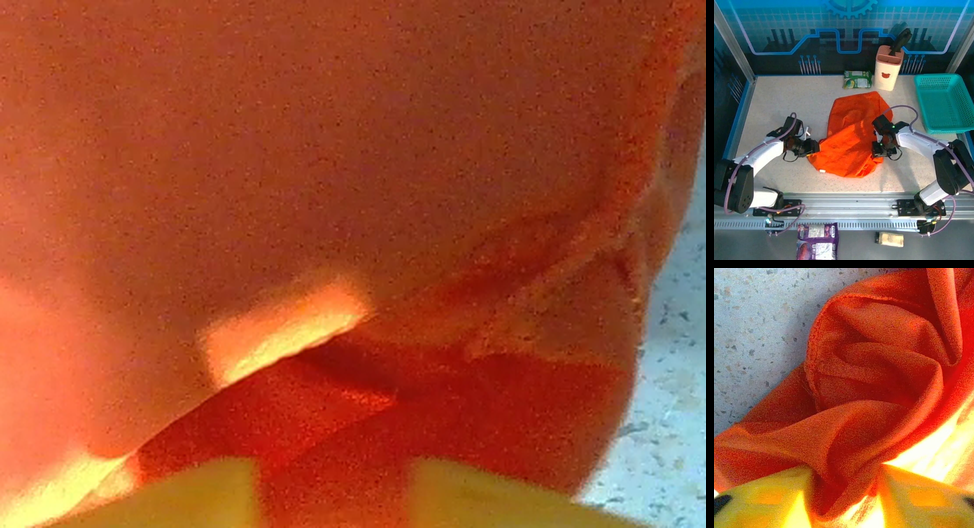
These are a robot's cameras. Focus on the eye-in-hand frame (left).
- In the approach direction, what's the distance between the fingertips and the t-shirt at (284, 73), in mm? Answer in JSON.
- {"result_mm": 28}
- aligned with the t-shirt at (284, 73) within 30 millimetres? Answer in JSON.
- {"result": false}
